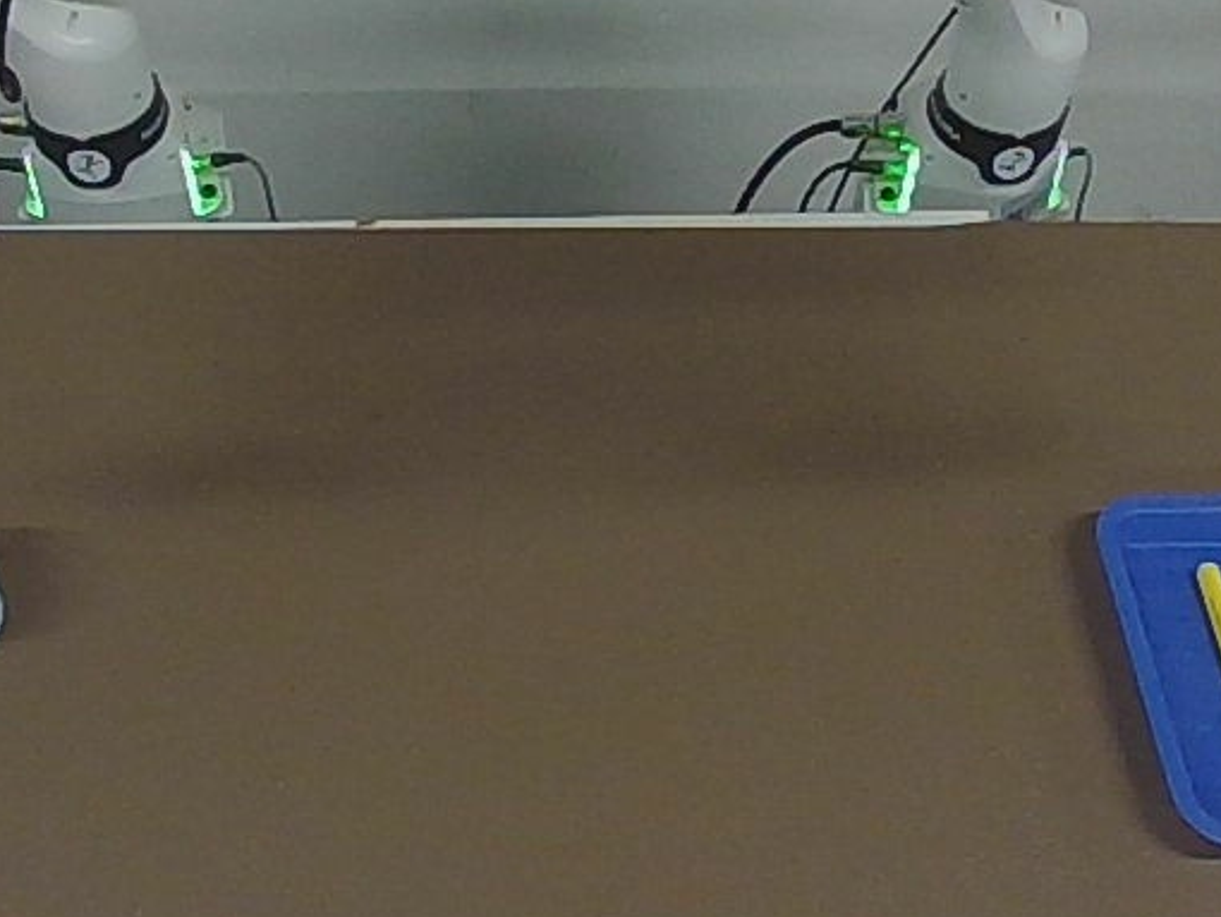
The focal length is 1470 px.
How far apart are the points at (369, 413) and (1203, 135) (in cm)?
142.6
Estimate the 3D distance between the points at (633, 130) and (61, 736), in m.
1.266
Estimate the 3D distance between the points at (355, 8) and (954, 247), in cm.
89.9
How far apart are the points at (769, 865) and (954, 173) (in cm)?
71.7
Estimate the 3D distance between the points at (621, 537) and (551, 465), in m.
0.082
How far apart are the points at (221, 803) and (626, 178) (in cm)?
131.6
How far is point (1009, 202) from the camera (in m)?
1.359
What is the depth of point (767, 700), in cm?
99.1
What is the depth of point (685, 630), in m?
1.019
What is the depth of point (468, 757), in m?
0.962
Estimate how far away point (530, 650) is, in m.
1.009
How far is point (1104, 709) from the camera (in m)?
0.984
